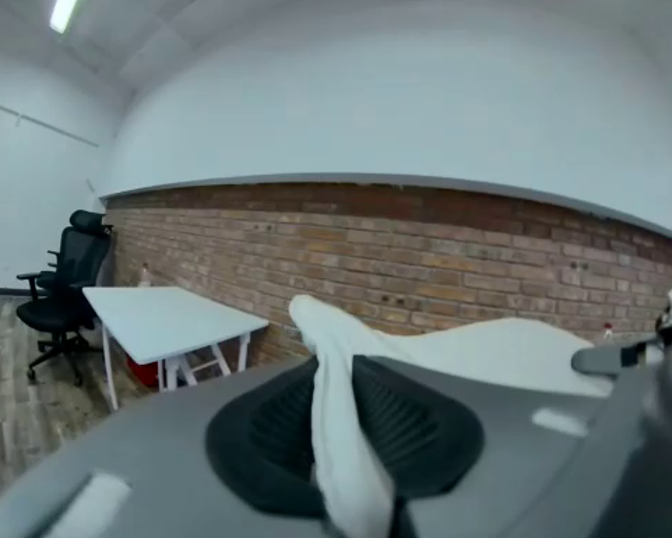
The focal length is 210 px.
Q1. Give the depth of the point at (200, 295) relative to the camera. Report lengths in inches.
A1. 45.0 in

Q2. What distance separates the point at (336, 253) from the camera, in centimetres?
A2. 89.6 cm

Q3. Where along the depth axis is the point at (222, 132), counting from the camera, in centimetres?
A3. 98.4 cm

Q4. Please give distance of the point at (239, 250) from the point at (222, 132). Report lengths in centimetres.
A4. 71.3 cm

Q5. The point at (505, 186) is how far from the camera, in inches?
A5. 22.9 in

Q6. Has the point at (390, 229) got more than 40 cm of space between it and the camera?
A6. yep

